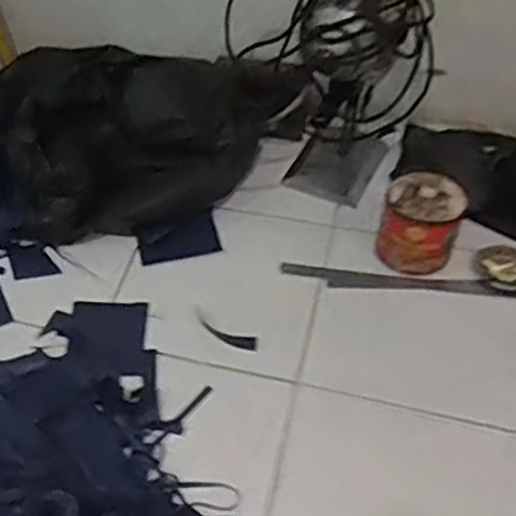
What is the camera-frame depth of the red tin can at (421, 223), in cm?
145.0
